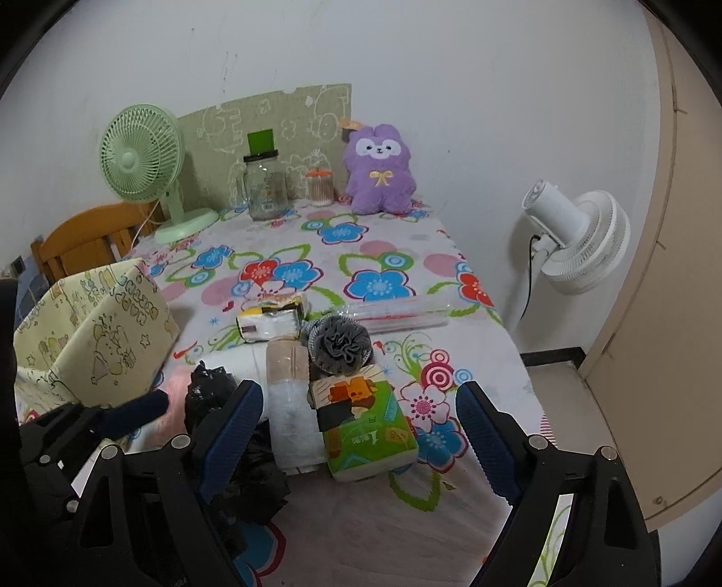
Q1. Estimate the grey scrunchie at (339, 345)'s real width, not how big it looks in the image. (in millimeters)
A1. The grey scrunchie at (339, 345): about 42 millimeters.

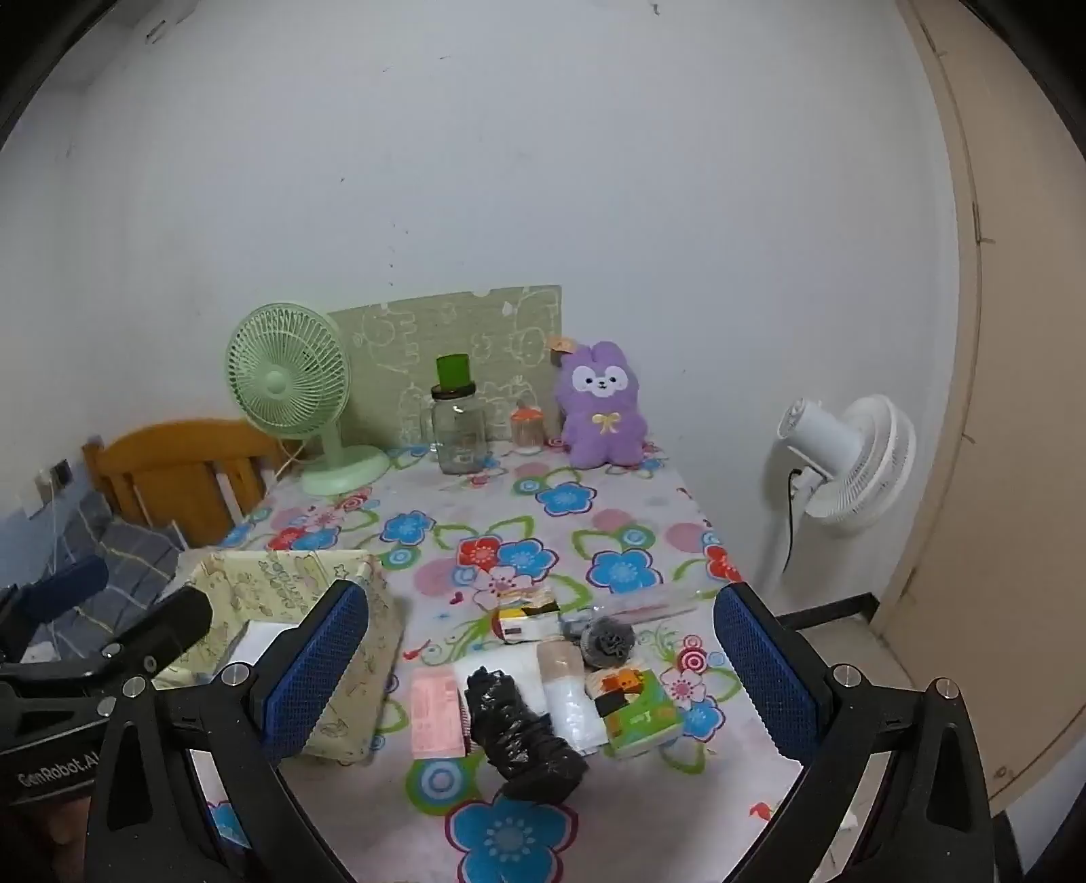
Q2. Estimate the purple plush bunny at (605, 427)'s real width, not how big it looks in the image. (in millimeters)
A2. The purple plush bunny at (605, 427): about 119 millimeters.

